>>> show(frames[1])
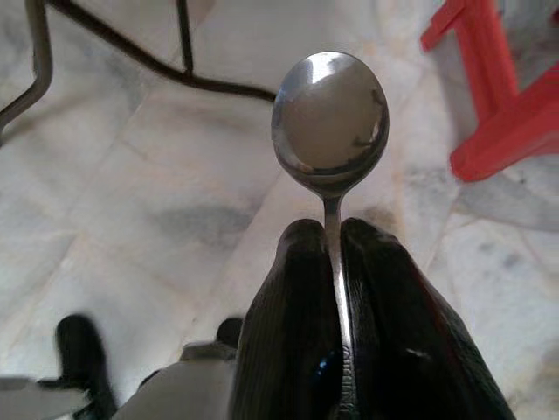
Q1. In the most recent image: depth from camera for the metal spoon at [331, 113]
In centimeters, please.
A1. 11.3

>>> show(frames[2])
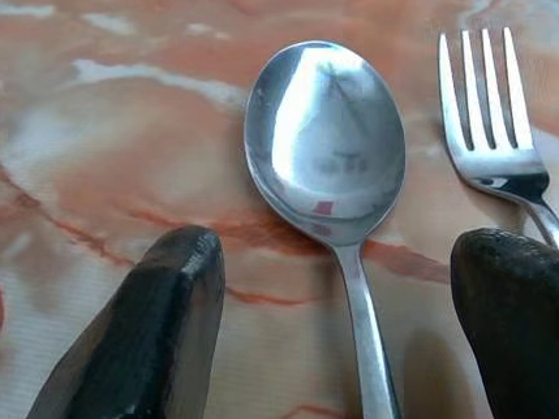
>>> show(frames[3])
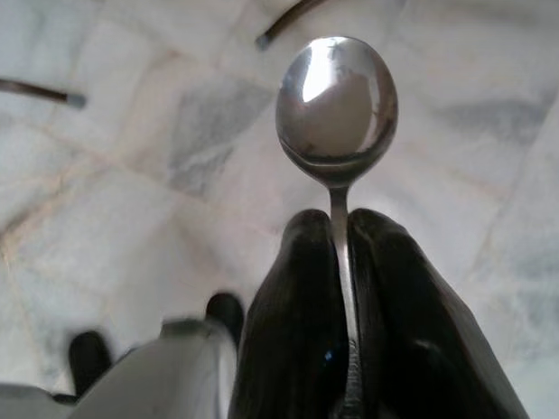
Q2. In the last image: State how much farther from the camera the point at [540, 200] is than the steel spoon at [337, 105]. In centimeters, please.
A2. 53.5

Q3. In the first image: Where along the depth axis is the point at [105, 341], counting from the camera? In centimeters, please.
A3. 62.1

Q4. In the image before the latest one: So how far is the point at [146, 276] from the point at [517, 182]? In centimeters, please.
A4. 10.1

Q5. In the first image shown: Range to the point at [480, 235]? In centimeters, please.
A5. 67.4

